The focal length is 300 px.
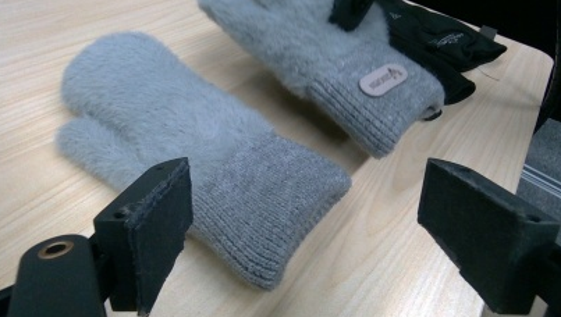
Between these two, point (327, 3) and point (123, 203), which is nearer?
point (123, 203)

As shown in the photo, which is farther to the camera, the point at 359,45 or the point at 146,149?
the point at 359,45

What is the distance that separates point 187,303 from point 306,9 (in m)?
0.190

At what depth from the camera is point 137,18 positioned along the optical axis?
321mm

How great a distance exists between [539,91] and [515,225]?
13.59 inches

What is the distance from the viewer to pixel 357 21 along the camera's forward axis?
20.1cm

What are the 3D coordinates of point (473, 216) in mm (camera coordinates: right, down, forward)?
(48, 14, 75)

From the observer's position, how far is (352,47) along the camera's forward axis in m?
0.202

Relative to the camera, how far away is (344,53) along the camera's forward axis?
199 millimetres

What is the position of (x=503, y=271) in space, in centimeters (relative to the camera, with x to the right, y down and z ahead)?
(5.0, 2.5, 6.7)

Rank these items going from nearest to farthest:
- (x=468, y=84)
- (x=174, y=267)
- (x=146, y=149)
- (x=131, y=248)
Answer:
(x=131, y=248), (x=174, y=267), (x=146, y=149), (x=468, y=84)

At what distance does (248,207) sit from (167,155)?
0.061 metres

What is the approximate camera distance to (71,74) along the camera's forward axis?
0.211 meters

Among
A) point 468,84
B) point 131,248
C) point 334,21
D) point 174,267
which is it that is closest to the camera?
point 131,248

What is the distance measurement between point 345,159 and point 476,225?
0.147 metres

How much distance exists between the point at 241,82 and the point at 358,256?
17.5 centimetres

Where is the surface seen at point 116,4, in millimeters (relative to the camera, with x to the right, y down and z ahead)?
(-185, -173, 336)

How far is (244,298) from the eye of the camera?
0.494ft

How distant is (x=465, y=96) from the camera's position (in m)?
0.284

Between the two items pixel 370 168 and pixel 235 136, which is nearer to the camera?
pixel 235 136

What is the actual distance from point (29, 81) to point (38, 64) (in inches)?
0.91

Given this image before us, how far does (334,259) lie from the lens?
169 millimetres

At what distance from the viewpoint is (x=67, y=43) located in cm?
27.6
